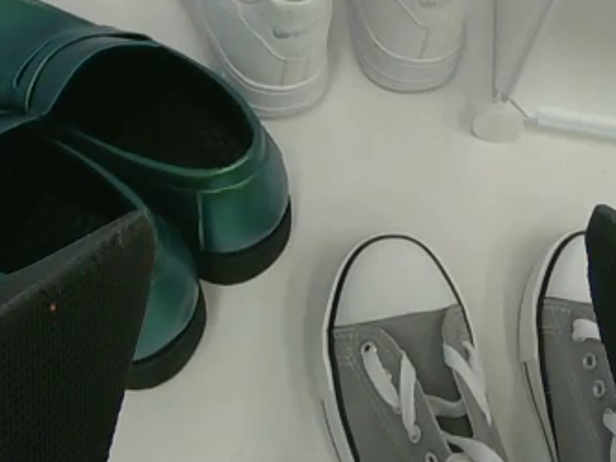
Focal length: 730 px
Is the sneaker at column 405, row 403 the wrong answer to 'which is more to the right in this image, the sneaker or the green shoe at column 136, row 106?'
no
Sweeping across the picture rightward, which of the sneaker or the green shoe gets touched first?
the green shoe
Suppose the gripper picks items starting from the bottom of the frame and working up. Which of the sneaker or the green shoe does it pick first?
the sneaker
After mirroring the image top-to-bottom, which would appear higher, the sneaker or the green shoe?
the sneaker
